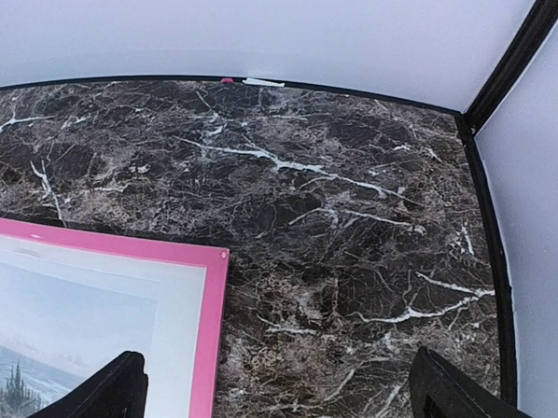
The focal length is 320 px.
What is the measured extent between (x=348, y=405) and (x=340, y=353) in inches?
2.15

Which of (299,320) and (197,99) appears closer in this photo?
(299,320)

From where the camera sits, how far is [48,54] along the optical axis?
0.414 meters

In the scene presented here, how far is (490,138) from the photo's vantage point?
0.460 m

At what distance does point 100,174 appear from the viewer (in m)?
0.364

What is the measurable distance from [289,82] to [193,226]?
0.277 meters

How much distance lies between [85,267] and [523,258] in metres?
0.559

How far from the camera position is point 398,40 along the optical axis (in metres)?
0.396

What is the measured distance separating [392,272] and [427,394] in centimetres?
26.5

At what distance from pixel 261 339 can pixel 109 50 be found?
1.570 feet

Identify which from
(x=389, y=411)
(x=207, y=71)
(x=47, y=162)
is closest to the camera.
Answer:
(x=389, y=411)

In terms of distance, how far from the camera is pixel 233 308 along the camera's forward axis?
30.4cm

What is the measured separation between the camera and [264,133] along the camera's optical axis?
409 millimetres

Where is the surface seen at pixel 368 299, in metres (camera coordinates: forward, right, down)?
(0.317, 0.093, 0.094)

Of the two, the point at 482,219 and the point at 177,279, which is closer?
the point at 177,279

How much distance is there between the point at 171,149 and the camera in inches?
15.26

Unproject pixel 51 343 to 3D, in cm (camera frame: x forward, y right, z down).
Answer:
(25.7, -23.9, 14.1)

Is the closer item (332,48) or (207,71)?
(332,48)

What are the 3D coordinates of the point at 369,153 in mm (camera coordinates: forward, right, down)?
(407, 119, -73)

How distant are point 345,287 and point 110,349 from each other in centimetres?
24.9

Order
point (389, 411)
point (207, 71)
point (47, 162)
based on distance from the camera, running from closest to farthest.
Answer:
point (389, 411), point (47, 162), point (207, 71)

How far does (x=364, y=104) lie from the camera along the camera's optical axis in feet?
1.479

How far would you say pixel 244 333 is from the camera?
29.3 centimetres
